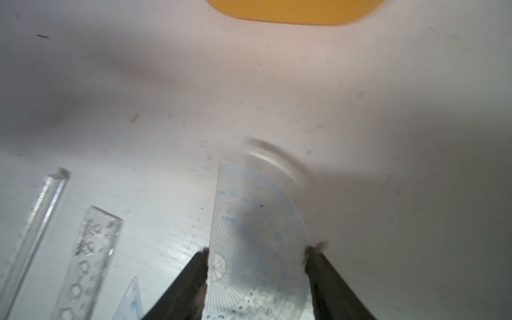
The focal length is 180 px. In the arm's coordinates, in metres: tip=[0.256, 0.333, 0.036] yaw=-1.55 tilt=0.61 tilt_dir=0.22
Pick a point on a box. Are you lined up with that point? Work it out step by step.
Box: pixel (294, 11)
Spot straight below the gripper: (262, 245)
Error right in the picture ≈ 0.022 m
Error up in the picture ≈ 0.144 m
Picture right, in the arm's axes = (cos(yaw), sin(yaw)) = (cos(-1.55), sin(-1.55)) = (0.021, -1.000)
Picture up, in the arm's axes = (-sin(yaw), cos(yaw)) = (1.000, 0.021)
Move = error right * picture right + error up * picture up = 0.022 * (0.021, -1.000) + 0.144 * (1.000, 0.021) = (0.144, -0.019) m
New position = tip + move = (0.256, 0.333) + (0.144, -0.019) = (0.400, 0.314) m
Distance to move = sqrt(0.144^2 + (-0.019)^2) = 0.145 m
Lined up (within 0.02 m)? 0.145 >= 0.02, so no
